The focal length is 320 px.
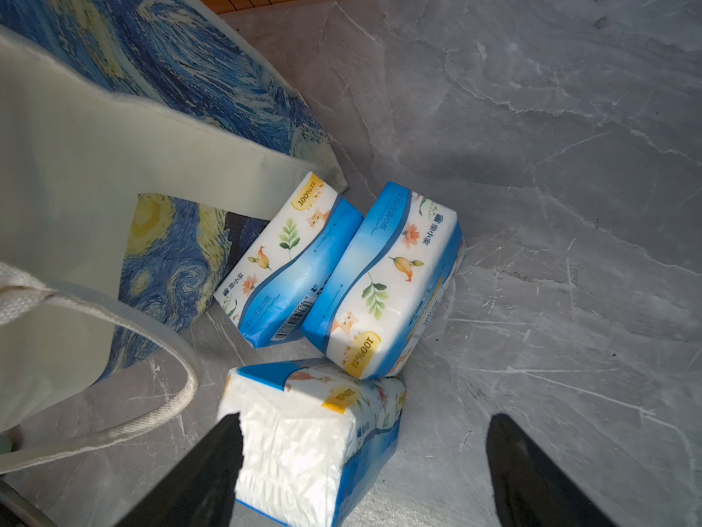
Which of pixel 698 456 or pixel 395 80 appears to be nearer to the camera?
pixel 698 456

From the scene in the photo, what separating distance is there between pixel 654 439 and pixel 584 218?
0.162 meters

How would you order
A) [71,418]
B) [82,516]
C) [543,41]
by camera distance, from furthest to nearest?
[71,418], [82,516], [543,41]

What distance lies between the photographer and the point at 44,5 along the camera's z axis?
0.155m

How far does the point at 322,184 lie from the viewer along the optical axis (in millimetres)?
268

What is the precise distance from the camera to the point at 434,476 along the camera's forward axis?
0.273 meters

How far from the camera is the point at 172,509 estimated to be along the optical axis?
0.067 m

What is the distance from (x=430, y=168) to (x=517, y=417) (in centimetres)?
23.1

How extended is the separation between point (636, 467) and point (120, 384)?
0.544 metres

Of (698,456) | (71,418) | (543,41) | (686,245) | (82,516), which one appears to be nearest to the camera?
(698,456)

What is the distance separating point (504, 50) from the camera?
0.329 meters

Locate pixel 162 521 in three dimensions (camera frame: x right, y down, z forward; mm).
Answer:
(-36, 45, 64)

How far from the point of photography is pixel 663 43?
0.891 ft

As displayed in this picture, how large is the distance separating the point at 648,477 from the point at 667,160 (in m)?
0.232

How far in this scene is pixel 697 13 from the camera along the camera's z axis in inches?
10.45

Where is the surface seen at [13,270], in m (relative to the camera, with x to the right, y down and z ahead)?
(-0.129, 0.002, 0.129)

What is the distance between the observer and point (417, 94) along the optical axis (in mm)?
358

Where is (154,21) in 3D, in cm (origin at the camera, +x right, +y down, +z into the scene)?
(-13.7, -15.8, 22.3)

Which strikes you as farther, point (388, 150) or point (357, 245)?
point (388, 150)

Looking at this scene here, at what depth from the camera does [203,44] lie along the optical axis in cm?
25.9

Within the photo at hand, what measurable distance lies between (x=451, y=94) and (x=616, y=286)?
238mm

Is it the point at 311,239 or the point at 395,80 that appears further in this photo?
the point at 395,80

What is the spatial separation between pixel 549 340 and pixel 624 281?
0.073m
